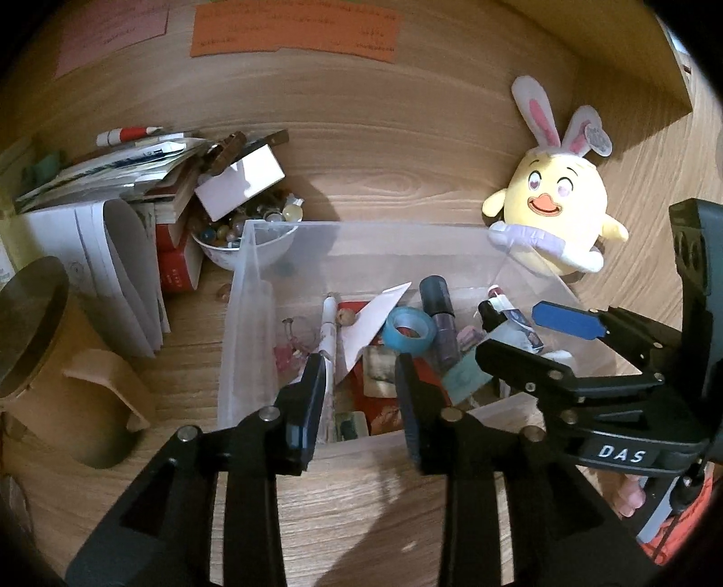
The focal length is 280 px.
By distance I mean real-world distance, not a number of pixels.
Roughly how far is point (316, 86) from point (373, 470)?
33.1cm

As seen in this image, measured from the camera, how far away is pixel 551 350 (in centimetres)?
20.9

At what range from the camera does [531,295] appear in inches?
9.44

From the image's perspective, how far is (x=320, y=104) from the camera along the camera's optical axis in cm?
23.6

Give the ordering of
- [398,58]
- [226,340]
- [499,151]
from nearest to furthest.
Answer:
[226,340] → [398,58] → [499,151]

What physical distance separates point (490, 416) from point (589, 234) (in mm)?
303

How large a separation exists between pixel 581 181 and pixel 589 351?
21.9 centimetres

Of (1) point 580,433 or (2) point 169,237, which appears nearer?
(1) point 580,433

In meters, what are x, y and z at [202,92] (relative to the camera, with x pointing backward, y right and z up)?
(-0.184, -0.154, 0.194)

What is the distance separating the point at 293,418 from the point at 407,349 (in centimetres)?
13.0

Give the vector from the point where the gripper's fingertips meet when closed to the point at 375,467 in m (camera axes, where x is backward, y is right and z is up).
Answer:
(-0.020, 0.009, -0.075)

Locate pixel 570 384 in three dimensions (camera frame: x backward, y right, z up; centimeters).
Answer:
(-8.5, 8.6, -3.8)

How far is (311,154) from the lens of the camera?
27.2cm

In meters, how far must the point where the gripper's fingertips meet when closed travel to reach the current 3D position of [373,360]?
0.042

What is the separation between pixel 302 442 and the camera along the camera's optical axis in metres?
0.073

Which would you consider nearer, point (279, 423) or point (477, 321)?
point (279, 423)

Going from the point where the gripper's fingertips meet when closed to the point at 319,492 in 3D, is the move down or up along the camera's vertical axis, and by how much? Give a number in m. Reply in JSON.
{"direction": "down", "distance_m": 0.085}

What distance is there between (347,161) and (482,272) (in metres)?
0.194

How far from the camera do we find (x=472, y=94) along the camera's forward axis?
262 mm

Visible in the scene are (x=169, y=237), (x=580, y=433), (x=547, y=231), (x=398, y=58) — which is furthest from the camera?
(x=547, y=231)

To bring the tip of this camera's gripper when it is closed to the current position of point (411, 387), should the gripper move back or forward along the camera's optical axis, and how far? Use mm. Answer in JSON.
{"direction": "back", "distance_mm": 37}

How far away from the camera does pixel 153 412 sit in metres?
0.107

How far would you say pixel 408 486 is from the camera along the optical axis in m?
0.142

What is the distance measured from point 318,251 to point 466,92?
27.2 cm

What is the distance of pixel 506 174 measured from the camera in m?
0.361

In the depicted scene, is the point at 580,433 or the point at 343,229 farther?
the point at 343,229

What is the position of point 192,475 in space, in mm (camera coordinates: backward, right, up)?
(-50, -43, -47)
